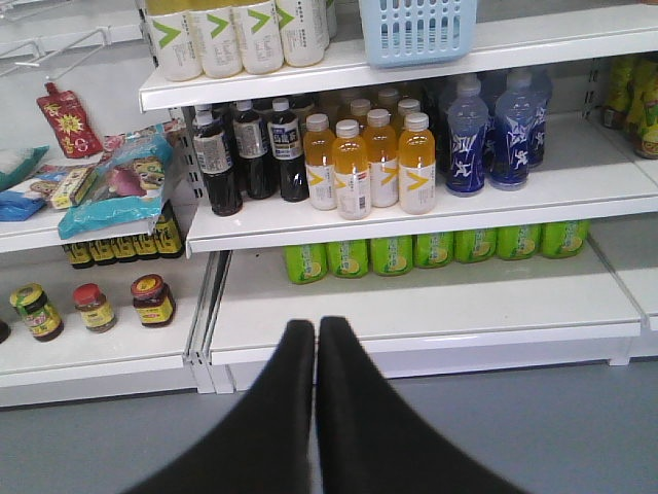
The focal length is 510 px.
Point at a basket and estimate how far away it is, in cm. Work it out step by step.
Pixel: (405, 31)
Endpoints: (363, 33), (472, 33)
Size in pixels = 472 − 363 = 109 px
True size ≈ 15.5 cm
Depth = focal length × true size ÷ size in pixels = 510 × 15.5 ÷ 109 = 72.5 cm
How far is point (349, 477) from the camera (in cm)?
6.1
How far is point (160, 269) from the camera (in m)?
1.35
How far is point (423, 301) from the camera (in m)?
1.14
